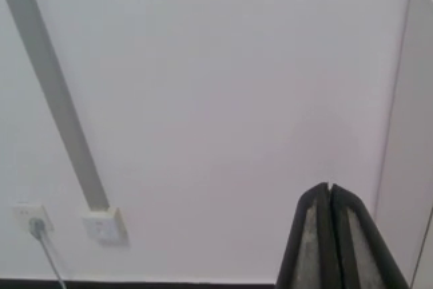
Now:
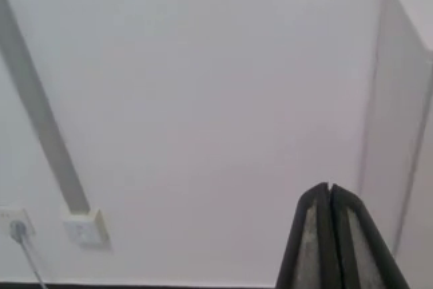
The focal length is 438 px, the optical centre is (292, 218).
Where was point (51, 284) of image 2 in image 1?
[69, 281]
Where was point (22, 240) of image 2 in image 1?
[40, 236]
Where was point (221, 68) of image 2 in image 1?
[244, 65]
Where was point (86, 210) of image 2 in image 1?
[105, 207]
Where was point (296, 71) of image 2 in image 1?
[318, 68]
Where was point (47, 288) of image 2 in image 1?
[65, 285]
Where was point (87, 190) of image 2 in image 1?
[107, 187]
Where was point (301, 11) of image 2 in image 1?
[325, 8]
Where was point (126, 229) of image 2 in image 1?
[144, 226]
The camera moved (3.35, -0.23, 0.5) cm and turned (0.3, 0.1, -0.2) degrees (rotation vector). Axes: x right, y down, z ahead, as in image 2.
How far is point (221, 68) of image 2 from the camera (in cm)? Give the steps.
Match in image 1: (244, 65)
Lens distortion: small
With the camera's turn undone = (244, 65) rotated by (-0.3, -0.1, 0.2) degrees = (244, 67)
Shift in x = 244 - 221 = 23 px
Pixels from centre = 244 - 292 = -48 px
Depth = (focal length × move right - pixels from centre × move ahead) / shift = (438 × 3.35 - (-48) × 0.5) / 23 = (1467.3 - (-24)) / 23 = 1491.3 / 23 = 64.8 cm
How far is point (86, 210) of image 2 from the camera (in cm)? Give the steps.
Match in image 1: (105, 207)
Lens distortion: small
With the camera's turn undone = (105, 207) rotated by (-0.3, -0.1, 0.2) degrees = (104, 209)
Shift in x = 104 - 86 = 18 px
Pixels from centre = 104 - 292 = -188 px
Depth = (focal length × move right - pixels from centre × move ahead) / shift = (438 × 3.35 - (-188) × 0.5) / 18 = (1467.3 - (-94)) / 18 = 1561.3 / 18 = 86.7 cm
